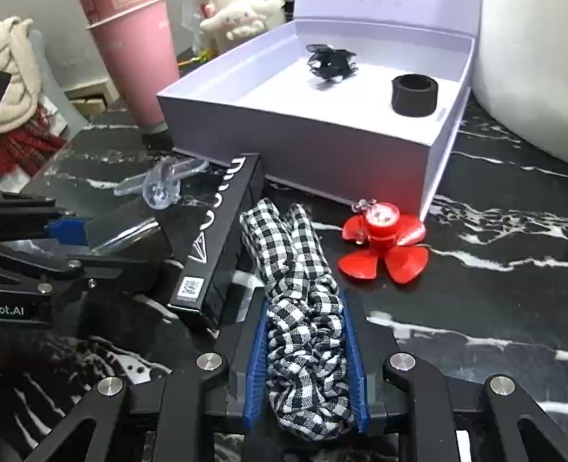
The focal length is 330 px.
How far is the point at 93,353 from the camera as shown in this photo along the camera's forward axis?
16.5 cm

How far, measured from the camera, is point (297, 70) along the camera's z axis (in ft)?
1.196

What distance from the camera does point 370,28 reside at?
0.311m

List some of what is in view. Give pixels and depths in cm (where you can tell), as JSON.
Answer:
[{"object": "case", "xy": [127, 227], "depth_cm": 17.3}, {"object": "white box", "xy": [313, 127], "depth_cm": 18.1}, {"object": "PUCO box", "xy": [227, 241], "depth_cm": 17.3}, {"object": "checked hair tie", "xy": [302, 300]}, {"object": "red flower toy", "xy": [383, 241], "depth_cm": 16.3}]

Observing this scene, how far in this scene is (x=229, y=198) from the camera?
19.4cm

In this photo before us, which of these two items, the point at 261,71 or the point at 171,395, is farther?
the point at 261,71

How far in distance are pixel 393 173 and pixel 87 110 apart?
1100mm

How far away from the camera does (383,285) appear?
0.168 meters

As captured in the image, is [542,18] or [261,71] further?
[261,71]

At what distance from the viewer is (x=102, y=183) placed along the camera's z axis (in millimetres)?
279

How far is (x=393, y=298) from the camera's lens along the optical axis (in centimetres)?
16.2

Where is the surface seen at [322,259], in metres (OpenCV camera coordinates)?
(0.015, 0.011, 0.127)

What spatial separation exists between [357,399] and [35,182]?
16.37 inches

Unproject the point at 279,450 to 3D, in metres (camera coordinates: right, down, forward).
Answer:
(-0.003, 0.094, 0.120)

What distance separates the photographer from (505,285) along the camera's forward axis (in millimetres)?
150

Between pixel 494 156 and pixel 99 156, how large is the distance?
384 mm

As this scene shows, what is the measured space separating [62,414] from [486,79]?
41.4 centimetres

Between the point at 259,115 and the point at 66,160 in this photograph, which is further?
the point at 66,160
